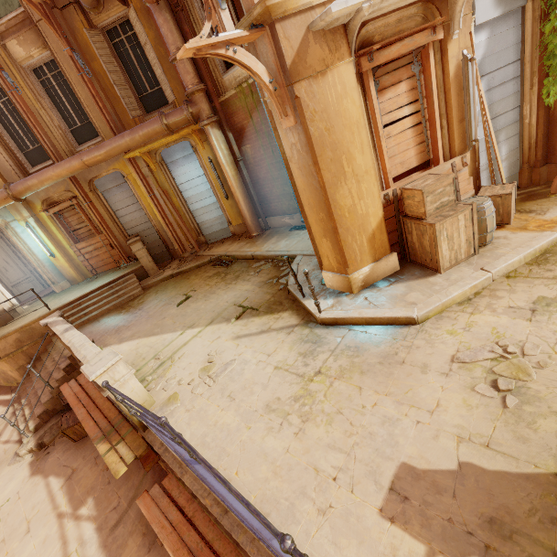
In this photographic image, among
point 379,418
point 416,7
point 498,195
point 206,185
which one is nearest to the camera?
point 379,418

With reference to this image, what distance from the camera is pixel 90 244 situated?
12469mm

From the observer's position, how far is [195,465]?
3823 millimetres

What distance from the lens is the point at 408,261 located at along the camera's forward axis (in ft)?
19.5

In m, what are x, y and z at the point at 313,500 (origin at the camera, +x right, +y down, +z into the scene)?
(0.36, 2.33, 3.03)

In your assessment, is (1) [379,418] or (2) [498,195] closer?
(1) [379,418]

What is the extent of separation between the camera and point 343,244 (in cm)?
528

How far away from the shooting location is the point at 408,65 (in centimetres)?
506

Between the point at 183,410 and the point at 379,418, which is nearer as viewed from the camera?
the point at 379,418

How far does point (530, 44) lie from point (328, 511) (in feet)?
27.8

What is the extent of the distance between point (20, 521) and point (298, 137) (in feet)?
33.5

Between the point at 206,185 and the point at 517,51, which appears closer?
the point at 517,51

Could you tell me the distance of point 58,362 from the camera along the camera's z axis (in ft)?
29.9

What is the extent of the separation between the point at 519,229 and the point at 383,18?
4342 mm

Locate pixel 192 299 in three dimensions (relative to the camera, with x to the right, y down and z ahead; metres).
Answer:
(-2.56, 0.63, 8.69)

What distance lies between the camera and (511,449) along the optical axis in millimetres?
2795

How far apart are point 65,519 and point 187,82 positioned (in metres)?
11.6

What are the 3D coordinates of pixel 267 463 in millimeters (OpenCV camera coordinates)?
(-135, 2271, 3553)

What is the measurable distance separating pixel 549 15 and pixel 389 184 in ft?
13.0

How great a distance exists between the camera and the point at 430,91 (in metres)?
5.22

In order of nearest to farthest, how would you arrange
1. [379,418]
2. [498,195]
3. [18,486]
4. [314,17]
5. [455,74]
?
[379,418] → [314,17] → [455,74] → [498,195] → [18,486]

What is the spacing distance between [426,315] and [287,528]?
11.1 feet

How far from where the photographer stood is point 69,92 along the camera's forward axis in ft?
34.2
